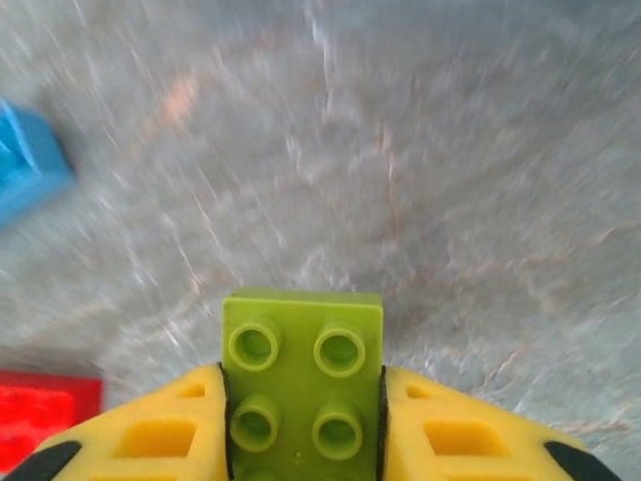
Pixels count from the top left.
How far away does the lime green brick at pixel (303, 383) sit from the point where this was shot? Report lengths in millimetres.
85 mm
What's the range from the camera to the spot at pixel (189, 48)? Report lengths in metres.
0.18 m
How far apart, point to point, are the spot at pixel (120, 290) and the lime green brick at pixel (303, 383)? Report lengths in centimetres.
12 cm
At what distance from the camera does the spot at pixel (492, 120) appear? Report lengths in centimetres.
15 cm
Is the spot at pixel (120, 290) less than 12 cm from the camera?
no
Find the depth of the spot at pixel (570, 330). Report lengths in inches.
6 in
